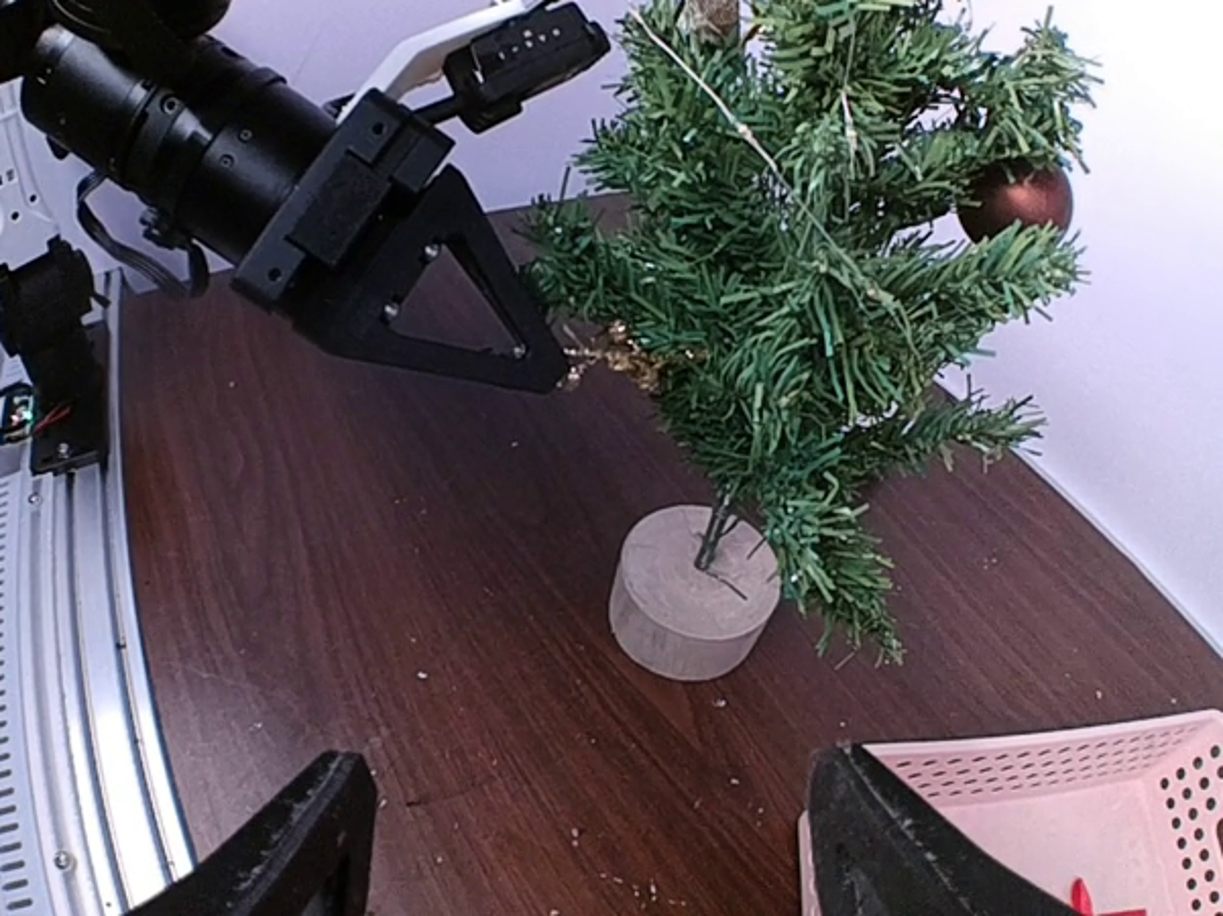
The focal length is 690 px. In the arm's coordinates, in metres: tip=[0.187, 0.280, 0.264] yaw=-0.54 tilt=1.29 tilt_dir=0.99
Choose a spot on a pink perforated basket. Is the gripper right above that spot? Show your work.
Pink perforated basket: at (1112, 809)
Spot straight below the gripper: below the image
Gap right in the image ≈ 0.364 m
Gap up in the image ≈ 0.035 m
Image right, in the arm's axes = (cos(yaw), sin(yaw)) = (cos(-0.54), sin(-0.54)) = (0.858, -0.514)
Image up, in the arm's axes = (-sin(yaw), cos(yaw)) = (0.514, 0.858)
Move = gap right · image right + gap up · image up = 0.364 · (0.858, -0.514) + 0.035 · (0.514, 0.858) = (0.330, -0.157) m
Target = tip + move = (0.187, 0.280) + (0.330, -0.157) = (0.517, 0.123) m
Distance to move = √(0.330² + (-0.157)²) = 0.365 m
Lined up (within 0.02 m)? 0.365 ≥ 0.02, so no
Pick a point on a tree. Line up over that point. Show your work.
Tree: at (778, 294)
Spot straight below the gripper: below the image
Gap right in the image ≈ 0.050 m
Gap up in the image ≈ 0.124 m
Image right, in the arm's axes = (cos(yaw), sin(yaw)) = (cos(-0.54), sin(-0.54)) = (0.858, -0.514)
Image up, in the arm's axes = (-sin(yaw), cos(yaw)) = (0.514, 0.858)
Move = gap right · image right + gap up · image up = 0.050 · (0.858, -0.514) + 0.124 · (0.514, 0.858) = (0.107, 0.081) m
Target = tip + move = (0.187, 0.280) + (0.107, 0.081) = (0.294, 0.361) m
Distance to move = √(0.107² + 0.081²) = 0.134 m
Already lined up (within 0.02 m)? 0.134 ≥ 0.02, so no
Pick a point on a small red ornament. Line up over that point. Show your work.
Small red ornament: at (1026, 194)
Spot straight below the gripper: below the image
Gap right in the image ≈ 0.131 m
Gap up in the image ≈ 0.141 m
Image right, in the arm's axes = (cos(yaw), sin(yaw)) = (cos(-0.54), sin(-0.54)) = (0.858, -0.514)
Image up, in the arm's axes = (-sin(yaw), cos(yaw)) = (0.514, 0.858)
Move = gap right · image right + gap up · image up = 0.131 · (0.858, -0.514) + 0.141 · (0.514, 0.858) = (0.185, 0.054) m
Target = tip + move = (0.187, 0.280) + (0.185, 0.054) = (0.372, 0.334) m
Distance to move = √(0.185² + 0.054²) = 0.193 m
Already lined up (within 0.02 m)? 0.193 ≥ 0.02, so no
